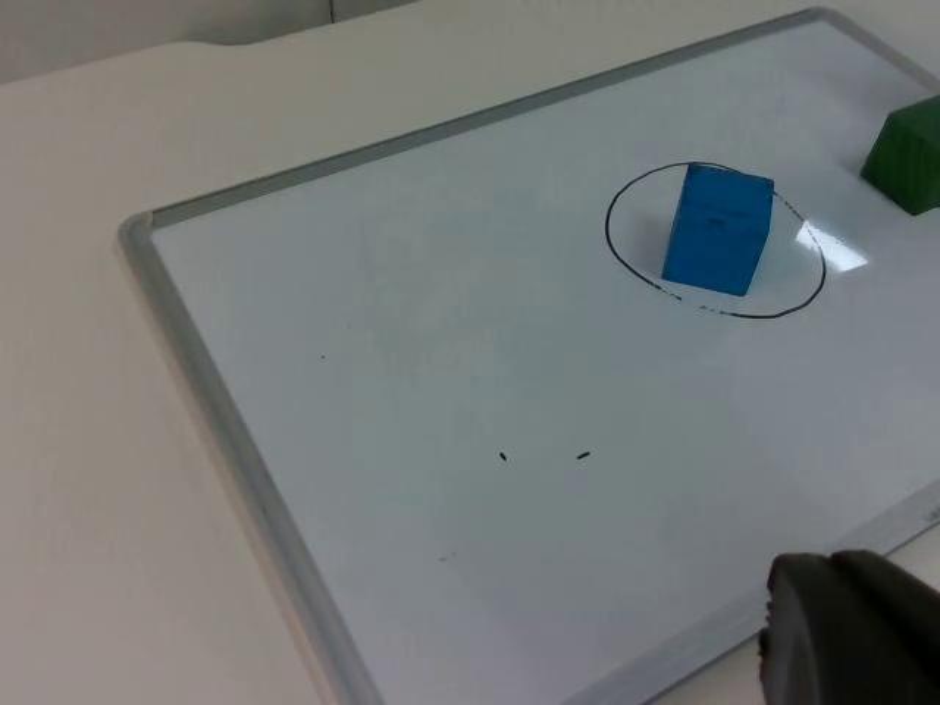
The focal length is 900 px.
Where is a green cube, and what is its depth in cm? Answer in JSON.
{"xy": [908, 154], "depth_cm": 56.7}
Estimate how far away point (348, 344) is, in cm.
49.8
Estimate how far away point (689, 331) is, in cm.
51.2
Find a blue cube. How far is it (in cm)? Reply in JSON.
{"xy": [716, 229], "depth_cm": 49.4}
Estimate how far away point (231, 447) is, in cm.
45.2
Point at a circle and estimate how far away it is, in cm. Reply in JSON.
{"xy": [632, 265], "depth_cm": 54.6}
